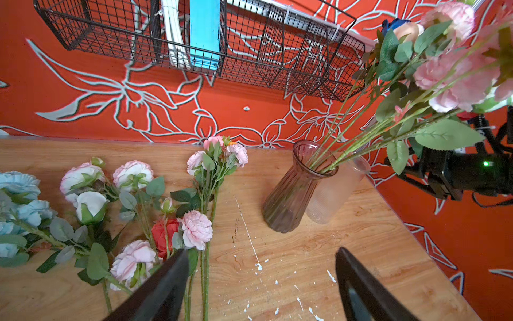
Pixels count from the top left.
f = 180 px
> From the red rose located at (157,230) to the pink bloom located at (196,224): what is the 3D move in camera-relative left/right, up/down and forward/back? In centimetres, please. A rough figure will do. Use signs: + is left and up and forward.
-8, 1, -1
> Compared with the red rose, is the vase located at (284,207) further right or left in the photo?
right
